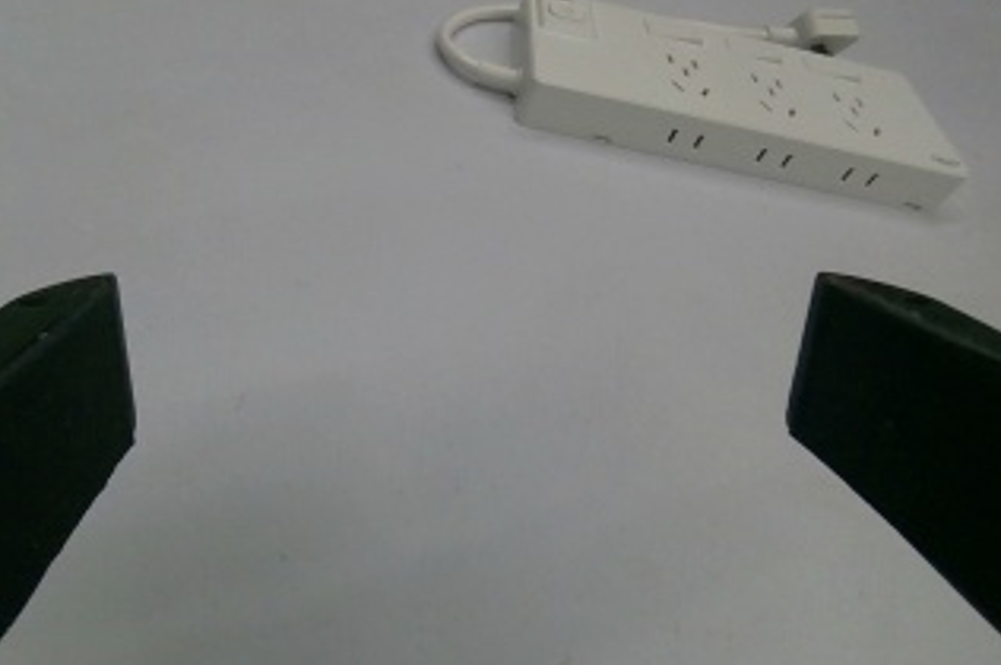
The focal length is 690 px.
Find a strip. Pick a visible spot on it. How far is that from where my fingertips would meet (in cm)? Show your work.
Where the fingertips would meet: at (476, 304), depth ≈ 11.2 cm
Strip: at (736, 99), depth ≈ 31.2 cm
Ahead = object depth − fingertip depth = 31.2 − 11.2 = 20.0 cm
Right of the fingertips ≈ 13.6 cm
Down from the fingertips ≈ -9.0 cm
Straight-line distance = √(ahead² + right² + down²) = √(20.0² + 13.6² + (-9.0)²) = 25.8 cm
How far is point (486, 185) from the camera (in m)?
0.28
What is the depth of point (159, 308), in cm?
21.0
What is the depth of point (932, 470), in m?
0.07
